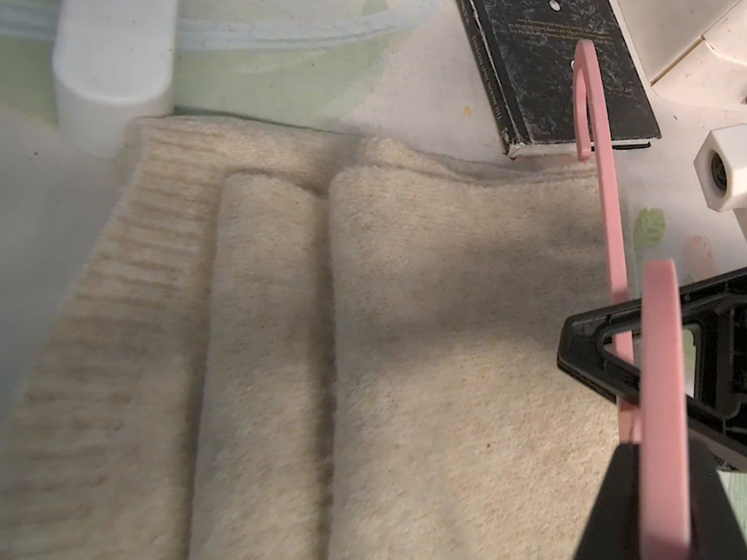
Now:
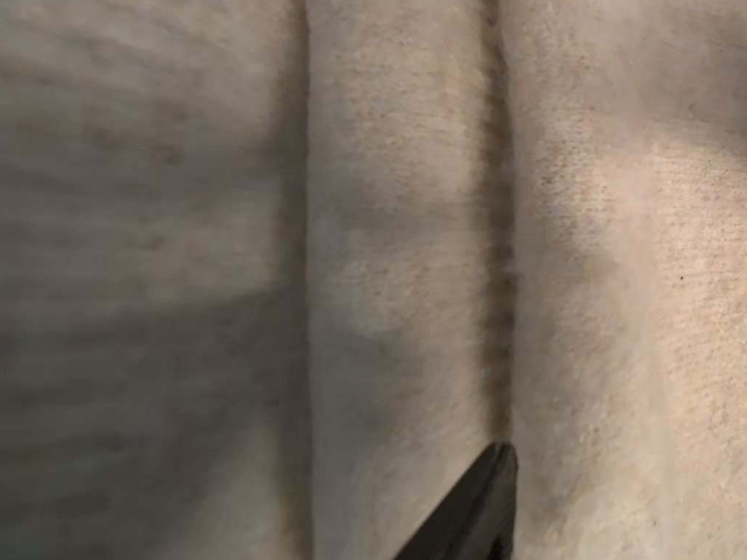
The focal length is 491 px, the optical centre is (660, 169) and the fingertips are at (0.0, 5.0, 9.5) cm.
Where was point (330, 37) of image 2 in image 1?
[218, 333]
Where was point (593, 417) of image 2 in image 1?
out of view
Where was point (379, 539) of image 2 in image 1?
out of view
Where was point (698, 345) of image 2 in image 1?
[509, 499]
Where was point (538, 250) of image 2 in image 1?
[341, 445]
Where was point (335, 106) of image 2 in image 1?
[217, 374]
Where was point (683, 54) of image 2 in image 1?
[485, 276]
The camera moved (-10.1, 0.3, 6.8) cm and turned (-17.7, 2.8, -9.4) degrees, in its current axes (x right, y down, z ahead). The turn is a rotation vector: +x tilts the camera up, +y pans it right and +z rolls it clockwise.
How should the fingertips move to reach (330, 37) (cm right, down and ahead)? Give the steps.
In image 1: (218, 333)
Lens distortion: small
Corrected for the turn = (218, 333) rotated by (17.7, -2.8, 9.4) degrees = (179, 104)
Shift in x = 179 − 330 = -151 px
Pixels from centre = 179 − 660 = -481 px
Depth = (focal length × move right − pixels from centre × move ahead) / shift = (491 × (-10.1) − (-481) × 6.8) / (-151) = (-4959.1 − (-3270.8)) / (-151) = -1688.3 / (-151) = 11.2 cm
Right of the camera = (x − centre x) × depth / focal length = (330 − 660) × 11.2 / 491 = -7.5 cm
Down from the camera = (y − centre y) × depth / focal length = (37 − 169) × 11.2 / 491 = -3.0 cm
Offset = (right, down, depth) − fingertips = (-7.5, -3.0, 11.2) − (0.0, 5.0, 9.5) = (-7.5, -8.0, 1.7) cm
Between the fingers? no
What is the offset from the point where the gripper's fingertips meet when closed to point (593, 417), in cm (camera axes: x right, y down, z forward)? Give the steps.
In image 1: out of view, so can't triangulate
Depth ≈ 12.1 cm
Right of the camera ≈ -1.6 cm
Down from the camera ≈ 5.7 cm
Offset = (right, down, depth) − fingertips = (-1.6, 5.7, 12.1) − (0.0, 5.0, 9.5) = (-1.6, 0.7, 2.6) cm
Between the fingers? no
